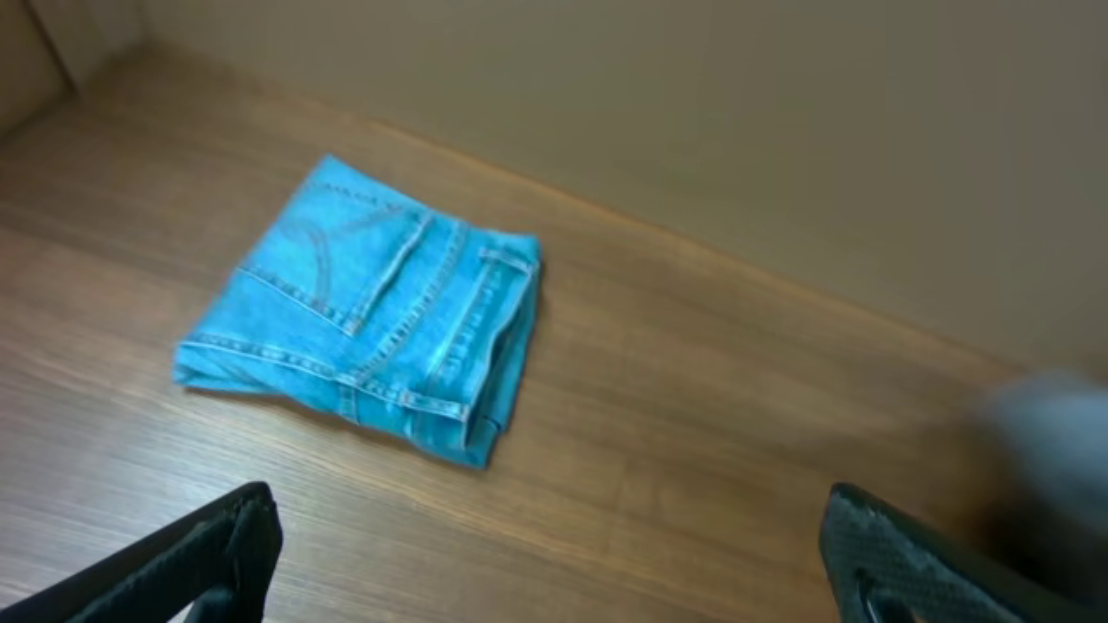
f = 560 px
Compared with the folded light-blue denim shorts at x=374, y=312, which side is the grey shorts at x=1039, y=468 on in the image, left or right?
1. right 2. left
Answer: 1
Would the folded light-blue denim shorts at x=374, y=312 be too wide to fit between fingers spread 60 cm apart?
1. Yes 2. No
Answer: 2
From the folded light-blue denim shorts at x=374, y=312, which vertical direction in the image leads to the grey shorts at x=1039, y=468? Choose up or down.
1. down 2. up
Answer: 1
